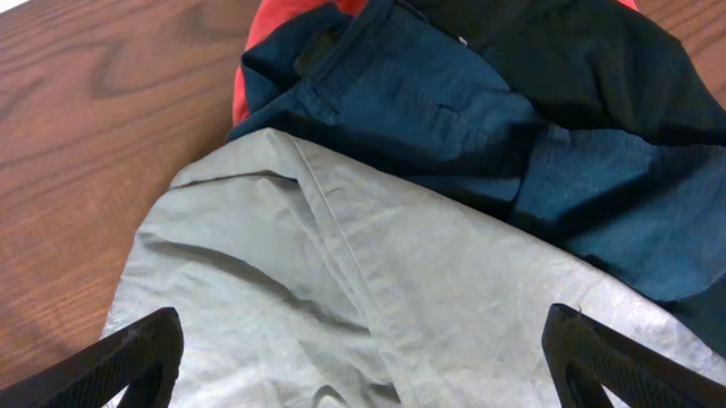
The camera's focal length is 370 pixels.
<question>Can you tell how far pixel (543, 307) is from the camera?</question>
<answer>23.9 cm</answer>
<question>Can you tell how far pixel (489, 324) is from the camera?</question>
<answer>23.4 cm</answer>
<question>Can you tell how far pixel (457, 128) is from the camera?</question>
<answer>29.2 cm</answer>
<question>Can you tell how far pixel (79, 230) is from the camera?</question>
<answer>31.1 cm</answer>
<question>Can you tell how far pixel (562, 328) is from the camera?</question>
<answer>8.7 cm</answer>
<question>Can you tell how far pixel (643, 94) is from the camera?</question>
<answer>32.0 cm</answer>
